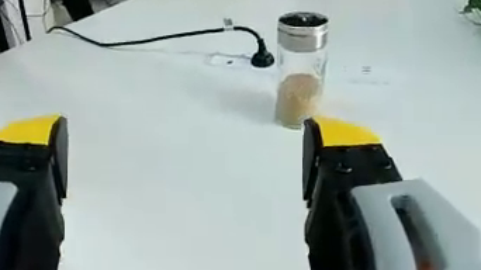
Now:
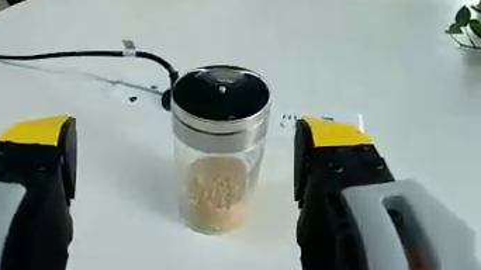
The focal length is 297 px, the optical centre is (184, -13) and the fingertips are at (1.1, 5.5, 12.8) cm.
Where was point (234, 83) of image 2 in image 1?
[312, 17]
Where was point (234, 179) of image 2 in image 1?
[310, 84]
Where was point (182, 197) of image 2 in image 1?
[277, 105]
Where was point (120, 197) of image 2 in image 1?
[225, 118]
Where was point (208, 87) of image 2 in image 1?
[300, 19]
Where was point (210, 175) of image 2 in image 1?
[294, 86]
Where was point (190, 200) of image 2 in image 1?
[282, 106]
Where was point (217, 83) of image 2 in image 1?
[301, 17]
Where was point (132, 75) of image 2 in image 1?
[226, 47]
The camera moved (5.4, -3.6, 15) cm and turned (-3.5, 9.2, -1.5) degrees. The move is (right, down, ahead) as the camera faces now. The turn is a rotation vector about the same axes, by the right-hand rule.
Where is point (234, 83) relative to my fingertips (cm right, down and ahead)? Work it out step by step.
In image 1: (312, 17)
Lens distortion: small
Without the rotation = (312, 17) rotated by (3.5, -9.2, 1.5) degrees = (258, 0)
Parallax in y = 0 - 83 = -83 px
Pixels from centre = 0 - (-13) = 13 px
Depth = (focal length * move down - pixels from centre * move ahead) / parallax = (297 * (-3.6) - 13 * 15) / (-83) = (-1069.2 - 195) / (-83) = -1264.2 / (-83) = 15.2 cm
Right of the camera ~ 2.7 cm
Down from the camera ~ 5.2 cm
Offset = (right, down, depth) - fingertips = (2.7, 5.2, 15.2) - (1.1, 5.5, 12.8) = (1.6, -0.3, 2.4) cm
Is that point where the fingertips would close? no
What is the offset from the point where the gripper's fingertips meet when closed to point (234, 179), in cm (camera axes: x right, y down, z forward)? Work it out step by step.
In image 1: (310, 84)
Lens distortion: too large to triangulate
Depth ~ 13.9 cm
Right of the camera ~ 2.8 cm
Down from the camera ~ 10.7 cm
Offset = (right, down, depth) - fingertips = (2.8, 10.7, 13.9) - (1.1, 5.5, 12.8) = (1.7, 5.2, 1.1) cm
Is that point where the fingertips would close? no
